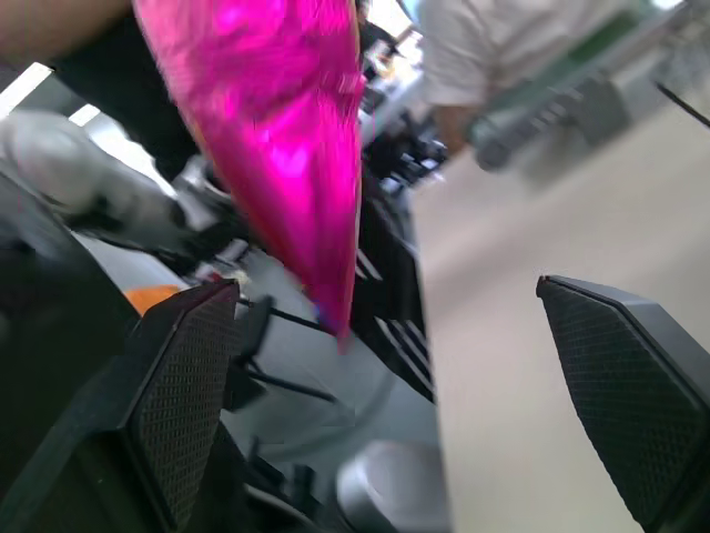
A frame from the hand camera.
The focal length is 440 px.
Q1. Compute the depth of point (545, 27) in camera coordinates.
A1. 82.1cm

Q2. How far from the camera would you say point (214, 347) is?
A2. 8.6cm

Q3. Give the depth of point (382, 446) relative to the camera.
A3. 42.1cm

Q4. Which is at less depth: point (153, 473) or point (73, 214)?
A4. Point (153, 473)

